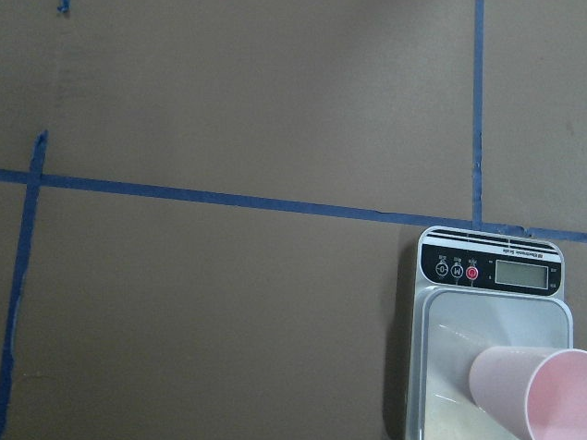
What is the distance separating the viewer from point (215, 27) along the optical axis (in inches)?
15.81

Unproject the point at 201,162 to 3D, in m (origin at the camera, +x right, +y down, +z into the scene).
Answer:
(-0.082, -0.052, 0.384)

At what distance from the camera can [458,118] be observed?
16.96 inches

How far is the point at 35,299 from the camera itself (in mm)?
349

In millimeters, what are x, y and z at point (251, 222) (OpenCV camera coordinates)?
(-37, 2, 385)

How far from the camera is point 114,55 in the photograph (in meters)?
0.383

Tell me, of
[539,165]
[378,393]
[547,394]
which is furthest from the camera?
[539,165]

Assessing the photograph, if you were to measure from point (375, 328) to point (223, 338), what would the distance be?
0.137 meters

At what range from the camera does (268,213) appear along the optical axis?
388mm

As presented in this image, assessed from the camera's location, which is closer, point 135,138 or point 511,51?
point 135,138

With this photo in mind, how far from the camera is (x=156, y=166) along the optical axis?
14.86 inches

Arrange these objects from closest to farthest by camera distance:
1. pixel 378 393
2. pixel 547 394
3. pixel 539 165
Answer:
pixel 547 394 < pixel 378 393 < pixel 539 165

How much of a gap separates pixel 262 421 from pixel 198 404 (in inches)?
2.20

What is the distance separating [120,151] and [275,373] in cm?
23.6

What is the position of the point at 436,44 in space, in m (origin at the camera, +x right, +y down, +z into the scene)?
(0.145, -0.178, 0.437)

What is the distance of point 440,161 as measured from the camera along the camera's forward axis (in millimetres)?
422

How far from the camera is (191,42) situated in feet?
1.299

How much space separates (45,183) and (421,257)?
331 mm

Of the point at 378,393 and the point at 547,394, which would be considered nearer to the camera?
the point at 547,394

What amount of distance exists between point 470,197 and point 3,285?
1.387ft

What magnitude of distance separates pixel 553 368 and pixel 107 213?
1.246 feet

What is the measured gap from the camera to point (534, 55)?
454mm

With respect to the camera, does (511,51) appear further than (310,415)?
Yes
